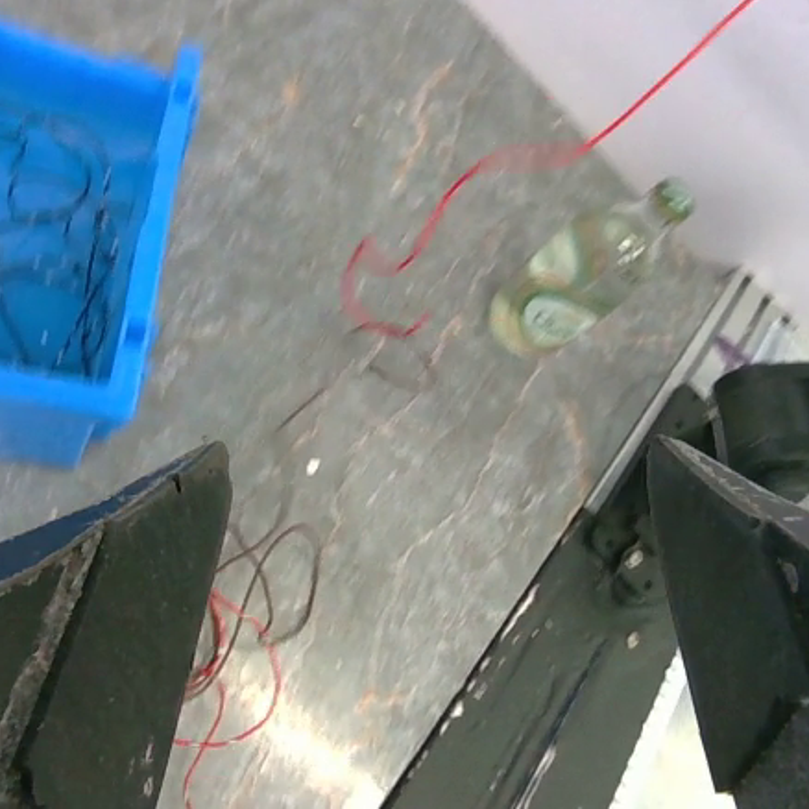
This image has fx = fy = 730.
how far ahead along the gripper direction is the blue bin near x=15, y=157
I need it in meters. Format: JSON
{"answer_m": 0.271}
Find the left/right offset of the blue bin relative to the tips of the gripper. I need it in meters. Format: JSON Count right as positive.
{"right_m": -0.239}
